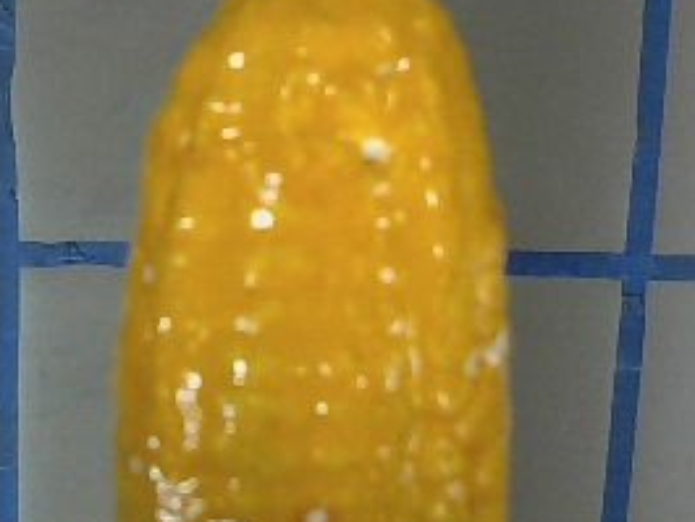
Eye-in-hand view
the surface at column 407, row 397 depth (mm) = 132
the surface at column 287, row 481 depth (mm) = 130
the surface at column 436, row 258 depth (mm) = 134
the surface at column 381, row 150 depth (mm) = 132
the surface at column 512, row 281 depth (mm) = 465
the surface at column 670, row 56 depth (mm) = 453
